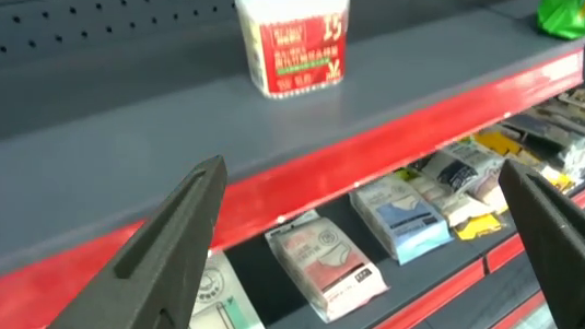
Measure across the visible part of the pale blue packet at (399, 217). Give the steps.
Real span ≈ 12.7 cm
Edges: (376, 237), (423, 199)
Span in the image = √((423 - 376)² + (237 - 199)²) = 60 px
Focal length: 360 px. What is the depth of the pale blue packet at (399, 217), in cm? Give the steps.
Distance from the camera = focal length · real span / span in the image = 360 · 12.7 / 60 = 76.2 cm
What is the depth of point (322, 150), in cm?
28.6
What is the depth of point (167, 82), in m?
0.366
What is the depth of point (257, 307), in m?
0.632
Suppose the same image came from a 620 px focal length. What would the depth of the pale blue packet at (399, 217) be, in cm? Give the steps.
Distance from the camera = focal length · real span / span in the image = 620 · 12.7 / 60 = 131.2 cm
